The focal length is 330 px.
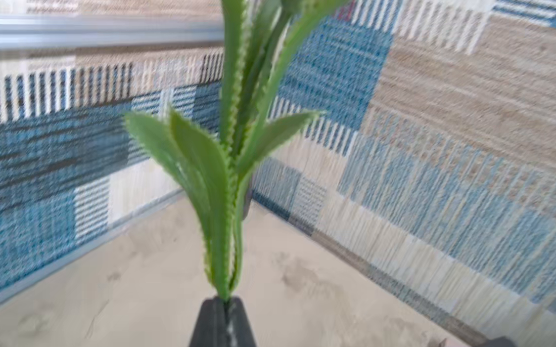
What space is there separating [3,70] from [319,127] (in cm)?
59.6

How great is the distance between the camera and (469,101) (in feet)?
2.019

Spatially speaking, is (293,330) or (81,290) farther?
(293,330)

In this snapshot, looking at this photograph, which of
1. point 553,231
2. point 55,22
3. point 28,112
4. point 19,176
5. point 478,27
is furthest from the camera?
point 553,231

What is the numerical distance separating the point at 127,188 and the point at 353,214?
1.622ft

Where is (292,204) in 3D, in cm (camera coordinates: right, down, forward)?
(2.8, 6.9, 87.3)

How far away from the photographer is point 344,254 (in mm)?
833

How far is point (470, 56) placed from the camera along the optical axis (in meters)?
0.590

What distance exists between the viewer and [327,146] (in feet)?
2.533

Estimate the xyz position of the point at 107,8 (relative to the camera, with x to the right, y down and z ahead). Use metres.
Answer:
(-0.250, -0.225, 0.428)

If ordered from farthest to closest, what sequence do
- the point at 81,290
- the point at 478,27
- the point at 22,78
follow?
the point at 478,27 → the point at 81,290 → the point at 22,78

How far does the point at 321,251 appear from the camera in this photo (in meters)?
0.776

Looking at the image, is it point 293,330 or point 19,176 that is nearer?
point 19,176

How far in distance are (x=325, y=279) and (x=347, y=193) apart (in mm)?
183

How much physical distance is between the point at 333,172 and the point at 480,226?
27.2cm

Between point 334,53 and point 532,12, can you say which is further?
point 334,53

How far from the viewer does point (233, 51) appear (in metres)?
0.077

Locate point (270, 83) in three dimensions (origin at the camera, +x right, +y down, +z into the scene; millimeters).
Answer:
(-2, -22, 85)

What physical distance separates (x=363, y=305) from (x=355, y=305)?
0.015 m

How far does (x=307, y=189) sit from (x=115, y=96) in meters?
0.489

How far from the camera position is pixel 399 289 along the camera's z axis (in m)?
0.799

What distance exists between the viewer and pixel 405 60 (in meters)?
0.636

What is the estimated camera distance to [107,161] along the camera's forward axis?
573 mm
